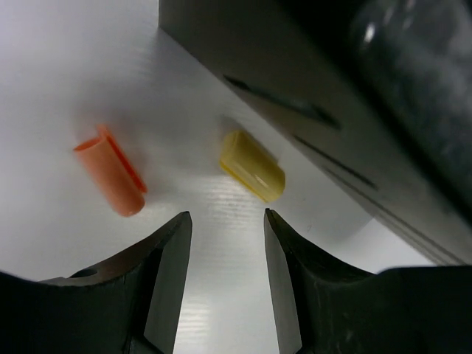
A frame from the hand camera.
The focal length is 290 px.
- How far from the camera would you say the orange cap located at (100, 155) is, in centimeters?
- Around 12.8 centimeters
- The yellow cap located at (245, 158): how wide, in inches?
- Around 0.9 inches
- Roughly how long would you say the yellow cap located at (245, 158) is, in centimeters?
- Around 4.2 centimeters
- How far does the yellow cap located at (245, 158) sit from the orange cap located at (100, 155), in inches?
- Around 2.7 inches
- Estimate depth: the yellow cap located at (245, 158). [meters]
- Around 0.149 meters
